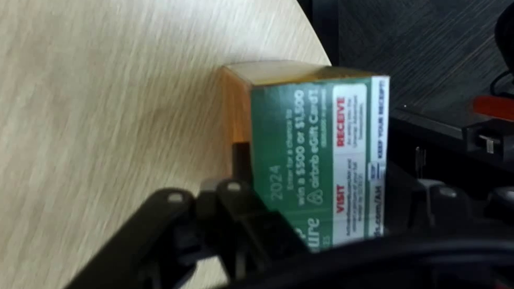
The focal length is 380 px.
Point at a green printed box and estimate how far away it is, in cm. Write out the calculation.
Position in the image: (315, 106)
Endpoints: (251, 155), (386, 158)
Span in the image = √((386 - 251)² + (158 - 155)²) = 135 px
True span ≈ 4.9 cm
Depth = focal length · true span / span in the image = 380 · 4.9 / 135 = 13.8 cm
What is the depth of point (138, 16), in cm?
22.8
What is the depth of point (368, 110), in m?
0.136
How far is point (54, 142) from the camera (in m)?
0.234
